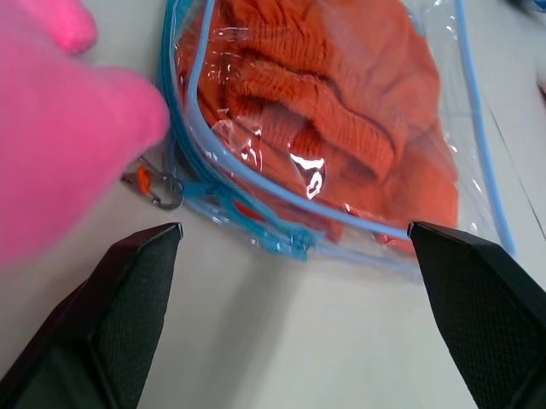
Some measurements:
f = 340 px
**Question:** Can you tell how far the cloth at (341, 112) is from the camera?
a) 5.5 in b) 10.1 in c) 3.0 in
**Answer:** a

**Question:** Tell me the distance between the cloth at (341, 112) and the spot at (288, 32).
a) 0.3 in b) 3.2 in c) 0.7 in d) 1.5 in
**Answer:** d

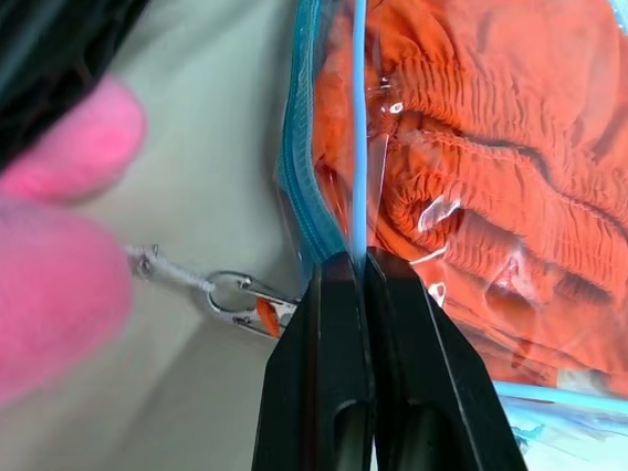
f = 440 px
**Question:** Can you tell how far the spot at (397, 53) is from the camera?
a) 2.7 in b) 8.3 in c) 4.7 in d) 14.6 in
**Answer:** c

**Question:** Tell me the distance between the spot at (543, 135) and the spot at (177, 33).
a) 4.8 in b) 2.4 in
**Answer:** a

